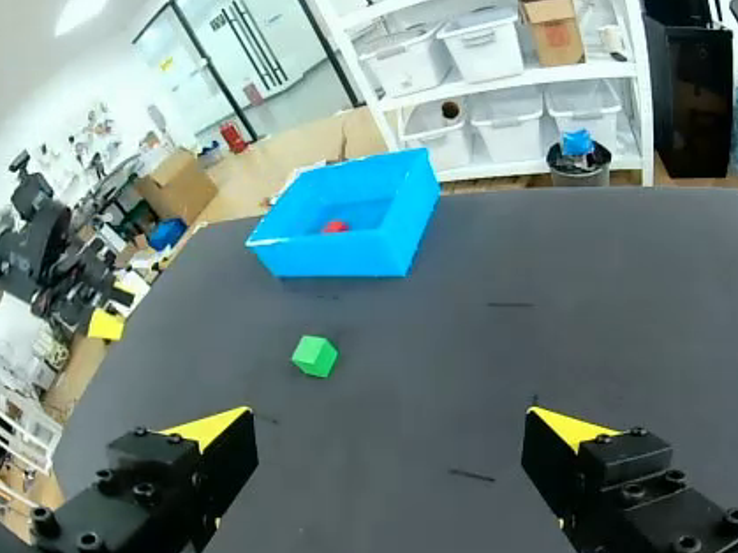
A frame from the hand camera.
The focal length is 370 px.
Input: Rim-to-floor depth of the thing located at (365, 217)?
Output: 69 mm
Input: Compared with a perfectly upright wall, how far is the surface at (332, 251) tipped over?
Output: 2°
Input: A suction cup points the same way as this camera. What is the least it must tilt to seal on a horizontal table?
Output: 51°
